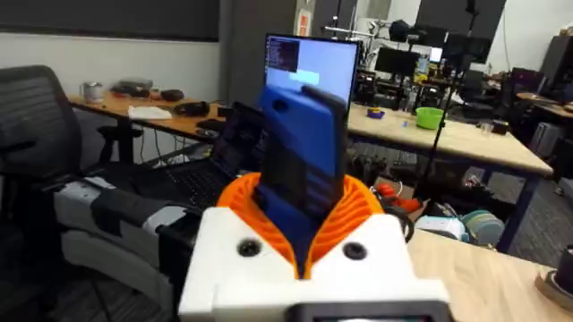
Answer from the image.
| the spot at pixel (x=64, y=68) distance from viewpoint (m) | 1.90 |
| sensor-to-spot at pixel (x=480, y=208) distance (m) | 2.04 |
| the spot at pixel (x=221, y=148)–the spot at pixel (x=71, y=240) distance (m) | 0.58 |
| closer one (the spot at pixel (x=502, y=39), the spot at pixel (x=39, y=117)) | spot at pixel (x=39, y=117) |
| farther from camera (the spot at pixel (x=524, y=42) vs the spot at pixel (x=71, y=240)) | spot at pixel (x=524, y=42) |
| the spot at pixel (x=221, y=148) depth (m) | 1.00 |
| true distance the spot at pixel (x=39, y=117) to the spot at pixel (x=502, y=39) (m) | 6.87 |
